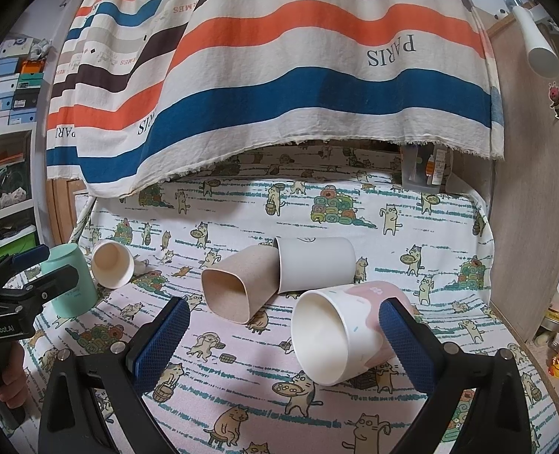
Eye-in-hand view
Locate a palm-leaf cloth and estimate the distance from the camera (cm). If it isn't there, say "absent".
absent
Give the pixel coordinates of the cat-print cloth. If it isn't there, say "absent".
[247, 390]
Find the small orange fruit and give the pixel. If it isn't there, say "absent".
absent
